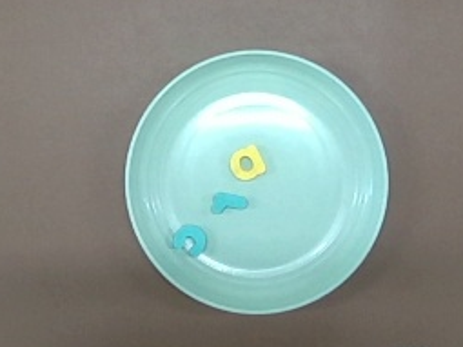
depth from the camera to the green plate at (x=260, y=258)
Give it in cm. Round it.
54 centimetres

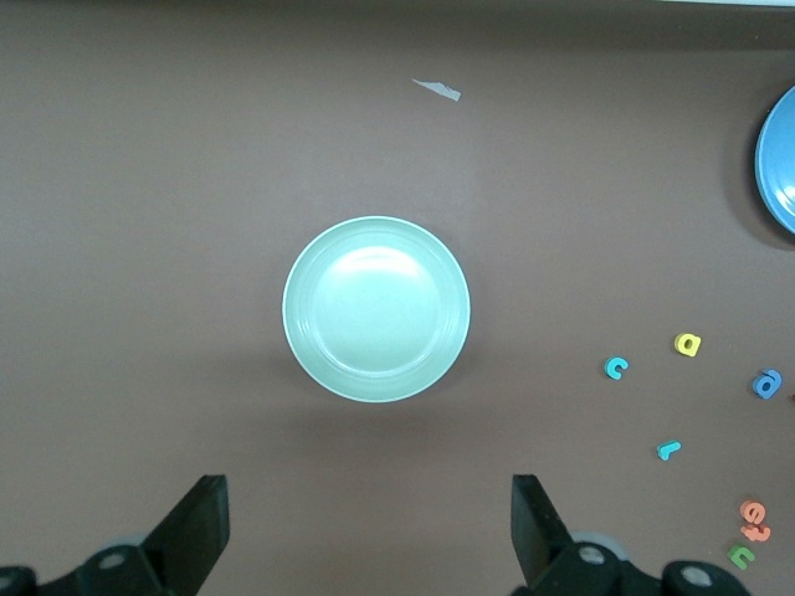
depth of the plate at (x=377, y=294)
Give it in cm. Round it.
52 centimetres

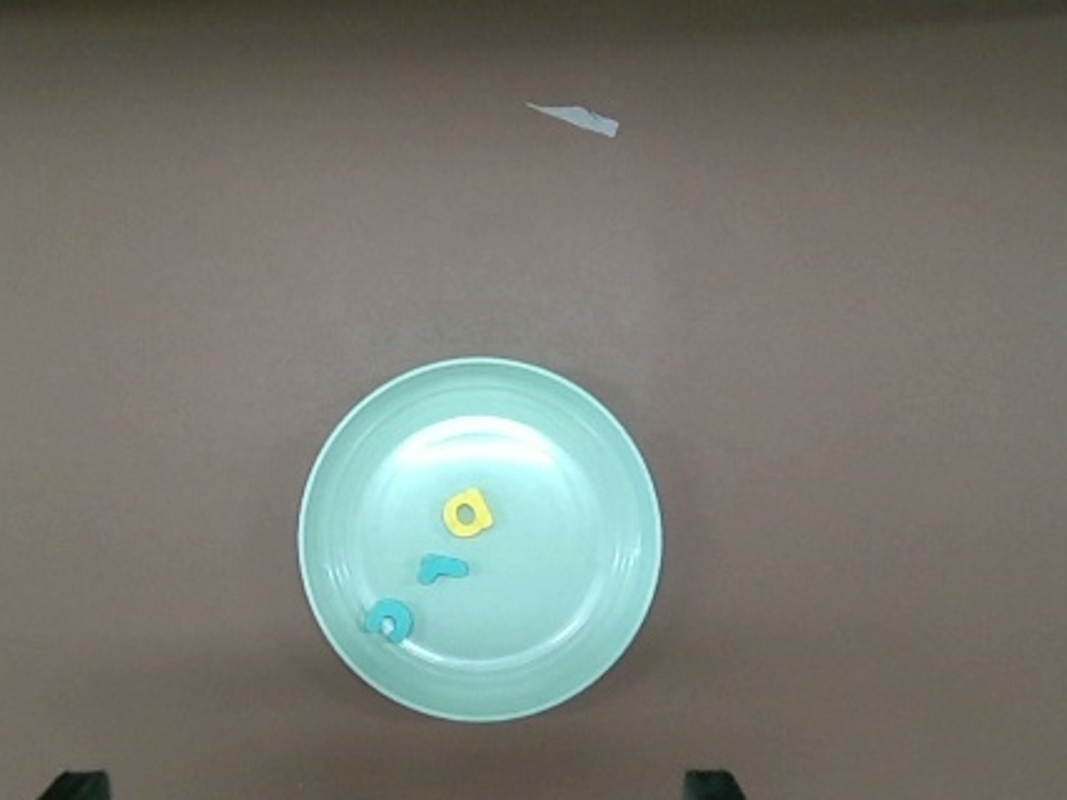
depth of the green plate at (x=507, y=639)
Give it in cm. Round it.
54 centimetres

